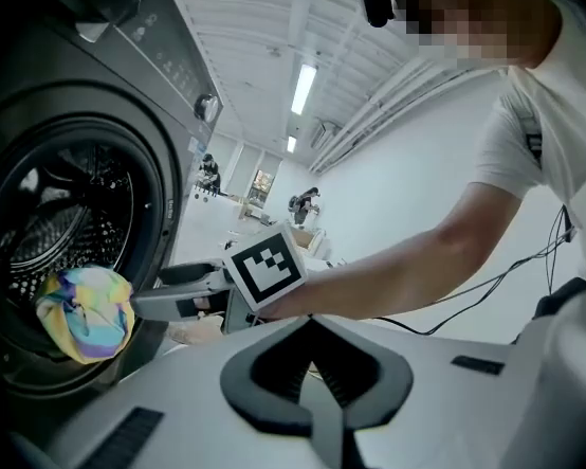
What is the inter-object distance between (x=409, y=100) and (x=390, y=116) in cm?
41.0

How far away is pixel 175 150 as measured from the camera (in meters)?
0.272

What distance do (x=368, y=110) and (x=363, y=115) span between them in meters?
0.233

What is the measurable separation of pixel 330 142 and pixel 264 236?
3.827m

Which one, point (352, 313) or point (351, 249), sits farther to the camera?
point (351, 249)

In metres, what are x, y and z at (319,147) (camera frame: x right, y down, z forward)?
(0.674, -2.251, 3.794)

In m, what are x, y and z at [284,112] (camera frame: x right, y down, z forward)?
(-0.242, -2.763, 3.125)

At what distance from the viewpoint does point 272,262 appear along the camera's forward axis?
0.147 meters

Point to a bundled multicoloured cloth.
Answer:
(85, 313)

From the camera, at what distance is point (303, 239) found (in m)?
2.754

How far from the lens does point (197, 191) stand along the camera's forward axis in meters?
3.134

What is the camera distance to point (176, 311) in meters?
0.144

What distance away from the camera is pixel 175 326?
0.558m

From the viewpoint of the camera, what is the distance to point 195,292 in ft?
0.470

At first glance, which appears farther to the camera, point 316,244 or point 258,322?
point 316,244

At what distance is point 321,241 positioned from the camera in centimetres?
237.4

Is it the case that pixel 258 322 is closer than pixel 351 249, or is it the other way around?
pixel 258 322

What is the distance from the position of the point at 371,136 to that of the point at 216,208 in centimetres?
322.9
